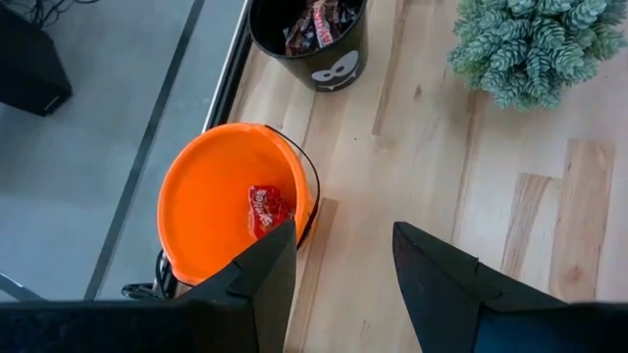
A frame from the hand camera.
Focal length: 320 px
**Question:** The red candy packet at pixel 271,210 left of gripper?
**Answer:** Yes.

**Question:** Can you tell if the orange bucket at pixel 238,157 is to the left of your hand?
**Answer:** Yes.

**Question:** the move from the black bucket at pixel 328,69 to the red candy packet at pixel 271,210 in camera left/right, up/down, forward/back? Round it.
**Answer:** Left by 3 inches; down by 7 inches; forward by 1 inch.

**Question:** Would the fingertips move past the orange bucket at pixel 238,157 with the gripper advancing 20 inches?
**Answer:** Yes.

